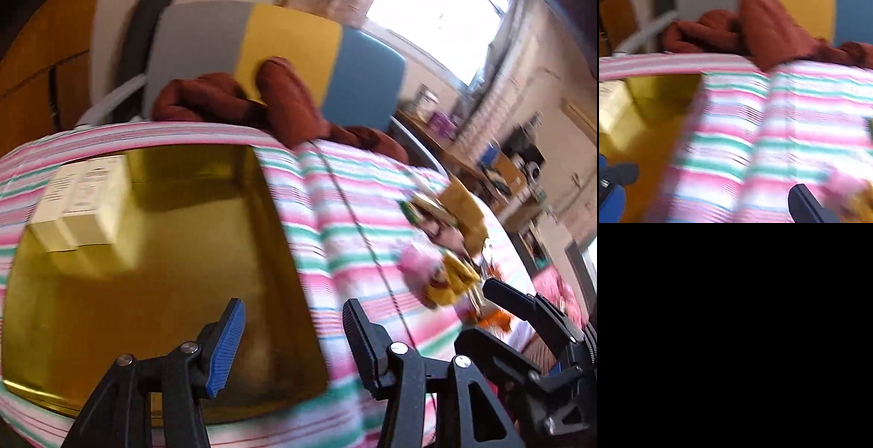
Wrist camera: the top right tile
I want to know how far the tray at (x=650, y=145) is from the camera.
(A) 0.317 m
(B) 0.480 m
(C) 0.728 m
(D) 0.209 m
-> A
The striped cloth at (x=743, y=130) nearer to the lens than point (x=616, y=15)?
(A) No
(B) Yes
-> B
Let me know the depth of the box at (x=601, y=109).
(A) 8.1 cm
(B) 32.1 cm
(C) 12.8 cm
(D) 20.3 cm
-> B
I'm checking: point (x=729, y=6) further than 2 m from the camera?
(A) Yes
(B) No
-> B
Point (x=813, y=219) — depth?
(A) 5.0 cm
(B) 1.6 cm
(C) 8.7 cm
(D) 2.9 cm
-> C
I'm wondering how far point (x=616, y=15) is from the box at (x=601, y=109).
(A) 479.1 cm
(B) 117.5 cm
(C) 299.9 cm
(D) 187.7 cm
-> B
